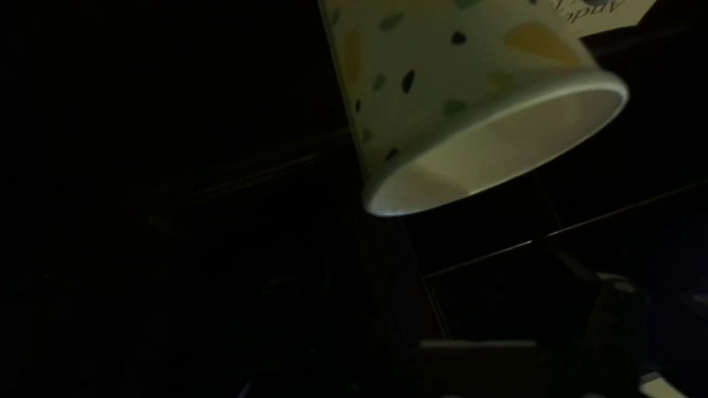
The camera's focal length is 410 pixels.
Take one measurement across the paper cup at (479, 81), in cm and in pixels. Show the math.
Physical size: about 6.8 cm
Edge pixels: (347, 110), (591, 57)
Size in pixels = sqrt((591 - 347)^2 + (110 - 57)^2) = 250 px
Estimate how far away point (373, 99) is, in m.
0.117
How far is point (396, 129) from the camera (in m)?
0.109
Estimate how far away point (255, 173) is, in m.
0.349
